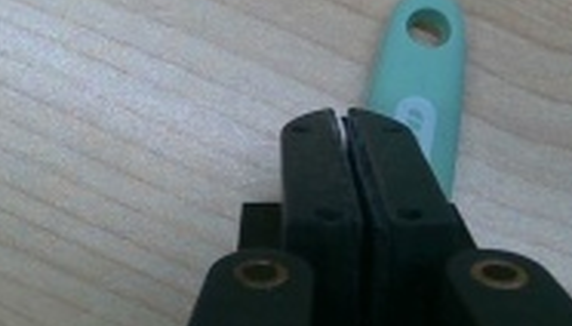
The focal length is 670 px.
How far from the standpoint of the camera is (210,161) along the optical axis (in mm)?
122

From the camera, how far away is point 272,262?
0.07 m

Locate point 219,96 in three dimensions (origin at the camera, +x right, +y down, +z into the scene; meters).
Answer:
(-0.012, -0.012, 0.124)

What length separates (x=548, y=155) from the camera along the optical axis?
0.406ft

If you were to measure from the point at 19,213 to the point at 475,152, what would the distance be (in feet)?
0.27

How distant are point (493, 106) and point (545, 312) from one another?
0.07 m

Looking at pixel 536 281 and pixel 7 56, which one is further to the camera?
pixel 7 56

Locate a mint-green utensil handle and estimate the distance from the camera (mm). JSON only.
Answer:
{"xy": [432, 84], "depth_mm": 110}

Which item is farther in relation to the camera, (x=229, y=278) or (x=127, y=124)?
(x=127, y=124)

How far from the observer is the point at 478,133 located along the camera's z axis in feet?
0.41

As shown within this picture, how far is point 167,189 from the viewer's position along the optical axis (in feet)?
0.40

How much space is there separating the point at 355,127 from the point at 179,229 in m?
0.04

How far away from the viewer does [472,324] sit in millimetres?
64

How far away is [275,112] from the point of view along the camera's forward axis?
0.12 m

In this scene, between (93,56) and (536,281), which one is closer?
(536,281)

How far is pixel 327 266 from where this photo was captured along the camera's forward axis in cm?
7.6

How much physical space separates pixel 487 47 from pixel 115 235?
3.06 inches

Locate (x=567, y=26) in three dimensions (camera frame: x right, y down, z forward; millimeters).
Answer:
(55, -27, 129)
